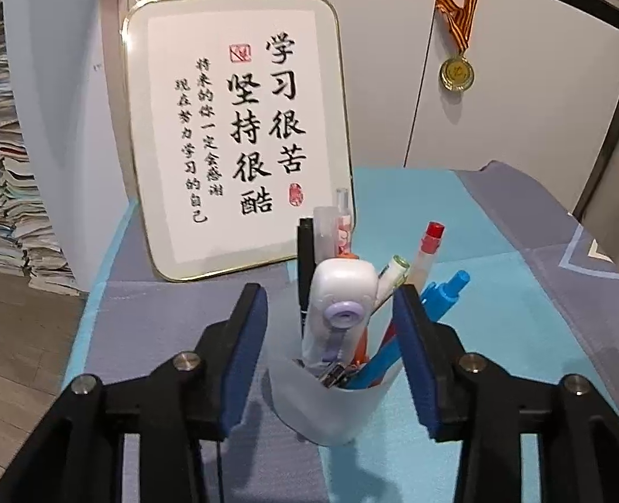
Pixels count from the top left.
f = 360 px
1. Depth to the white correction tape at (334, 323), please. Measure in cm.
13.3 cm.
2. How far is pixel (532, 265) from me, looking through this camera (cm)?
33.5 cm.
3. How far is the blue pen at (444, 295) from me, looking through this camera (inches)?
5.3 in.
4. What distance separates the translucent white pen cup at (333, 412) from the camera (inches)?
6.3 in.
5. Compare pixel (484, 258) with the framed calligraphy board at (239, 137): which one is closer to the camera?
The framed calligraphy board at (239, 137).
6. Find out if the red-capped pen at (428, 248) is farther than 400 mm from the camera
No.
